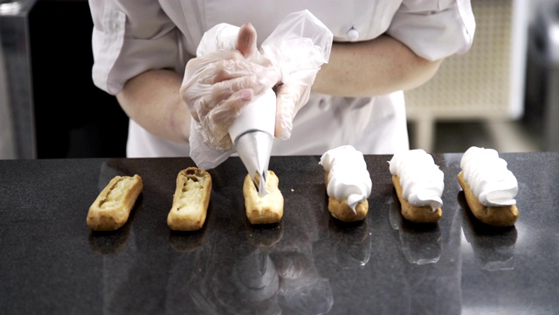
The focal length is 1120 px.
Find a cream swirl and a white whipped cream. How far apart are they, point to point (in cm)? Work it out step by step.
Cream swirl: at (347, 175), depth ≈ 148.3 cm
White whipped cream: at (418, 178), depth ≈ 147.8 cm
Gap in the image plane ≈ 9.4 cm
Depth gap = 148.3 - 147.8 = 0.5 cm
Straight-line distance = √(gap in the image plane² + depth gap²) = √(9.4² + 0.5²) = 9.4 cm
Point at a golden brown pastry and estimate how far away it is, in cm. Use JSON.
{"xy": [488, 186], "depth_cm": 145.7}
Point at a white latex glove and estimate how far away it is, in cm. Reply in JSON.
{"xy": [225, 87], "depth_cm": 145.3}
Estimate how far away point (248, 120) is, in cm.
142.3
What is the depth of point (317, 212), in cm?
150.9
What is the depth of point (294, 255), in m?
1.41
